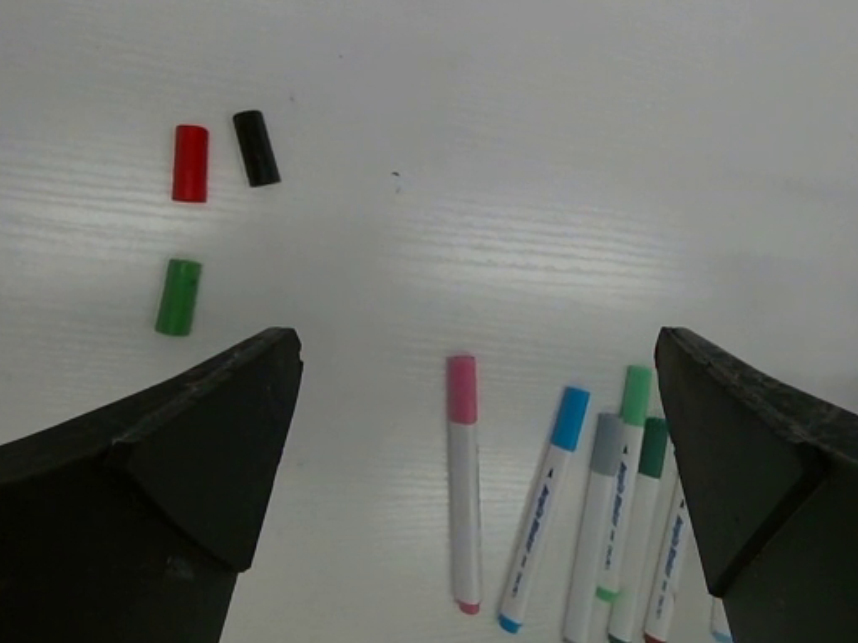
If I wanted my jaws lined up with the green cap located at column 183, row 273, how far would I slide sideways?
(A) right 5 inches (B) left 5 inches
Answer:
B
If I wanted my jaws lined up with the red cap located at column 190, row 141, how far would I slide sideways?
(A) right 5 inches (B) left 5 inches
Answer:
B
If I wanted my jaws lined up with the black cap located at column 250, row 124, how far would I slide sideways?
(A) left 4 inches (B) right 4 inches
Answer:
A
Estimate how far from the lens the green cap located at column 183, row 273 is.
(A) 5 inches (B) 42 inches (C) 10 inches (D) 21 inches
Answer:
C
Am I, at my fingertips, closer than 4.9 inches to the blue cap located at column 573, row 404?
(A) No (B) Yes
Answer:
A
